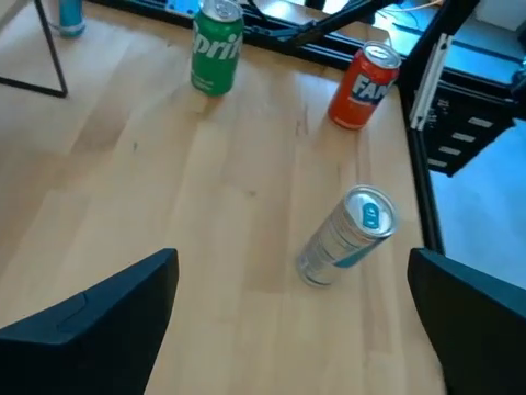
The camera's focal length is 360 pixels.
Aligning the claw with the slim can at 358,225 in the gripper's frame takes 7.7 centimeters to the right and 6.8 centimeters down.
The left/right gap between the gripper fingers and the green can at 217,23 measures 6.0 centimeters to the left.
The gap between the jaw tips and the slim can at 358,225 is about 21.0 centimeters.
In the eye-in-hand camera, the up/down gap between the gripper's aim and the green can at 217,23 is 11.3 centimeters up.
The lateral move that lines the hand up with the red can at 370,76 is 14.1 centimeters to the right.
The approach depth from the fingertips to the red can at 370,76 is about 40.4 centimeters.
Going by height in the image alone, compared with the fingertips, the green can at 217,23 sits higher.
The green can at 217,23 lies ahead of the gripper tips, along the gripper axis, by 39.0 centimeters.
